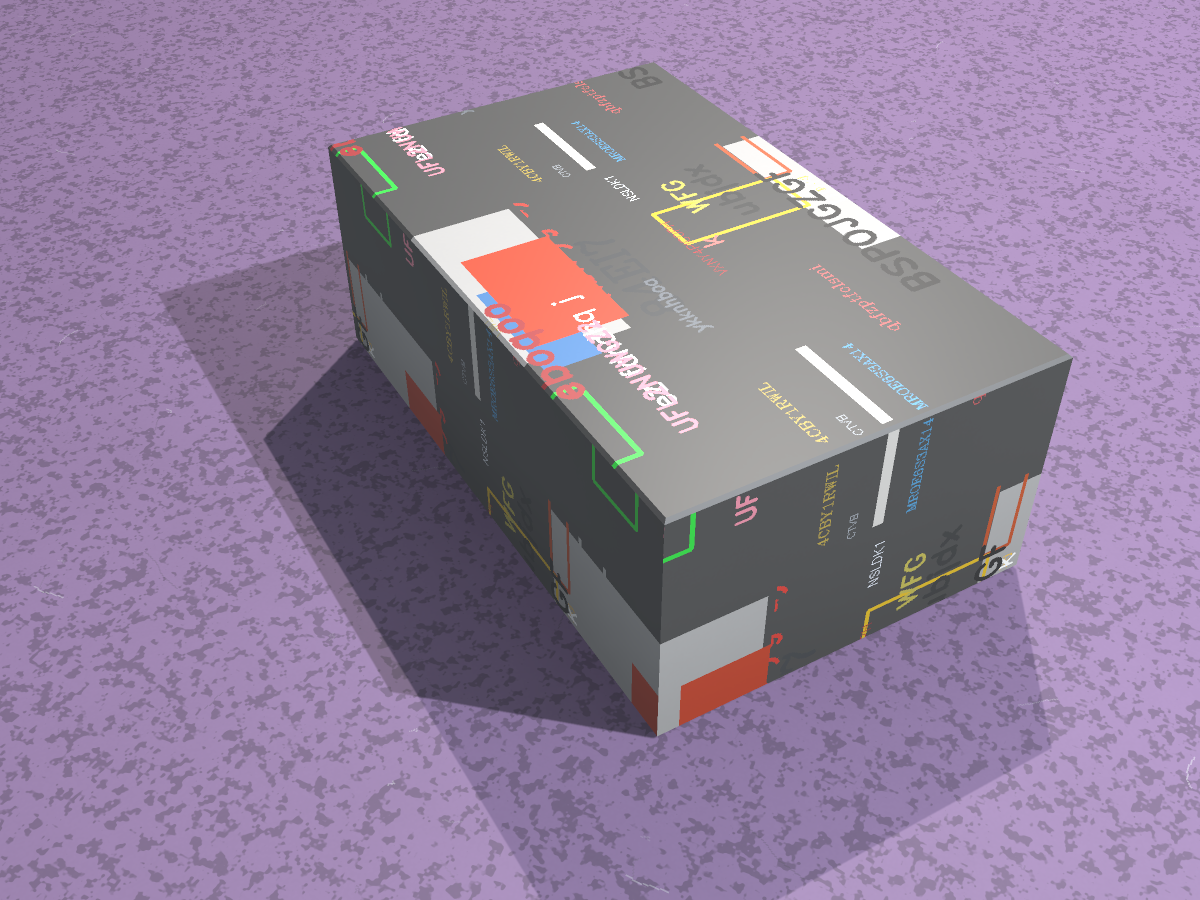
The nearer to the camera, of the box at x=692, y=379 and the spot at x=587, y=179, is the box at x=692, y=379.
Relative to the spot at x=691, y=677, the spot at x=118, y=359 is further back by 11 centimetres.
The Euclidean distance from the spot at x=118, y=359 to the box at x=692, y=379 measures 19 centimetres.
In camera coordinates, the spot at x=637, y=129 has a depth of 36 centimetres.
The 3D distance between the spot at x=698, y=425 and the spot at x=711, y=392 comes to 1 centimetre.
